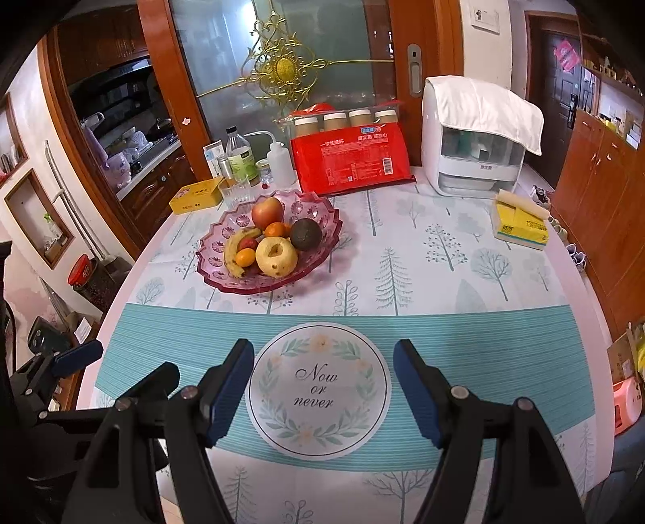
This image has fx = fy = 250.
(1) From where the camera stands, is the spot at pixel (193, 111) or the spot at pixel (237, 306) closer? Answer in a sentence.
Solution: It looks like the spot at pixel (237, 306) is nearer.
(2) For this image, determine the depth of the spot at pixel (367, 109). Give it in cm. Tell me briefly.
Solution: 49.4 cm from the camera.
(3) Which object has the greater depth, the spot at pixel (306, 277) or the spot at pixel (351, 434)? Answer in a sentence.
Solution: The spot at pixel (306, 277) is farther.
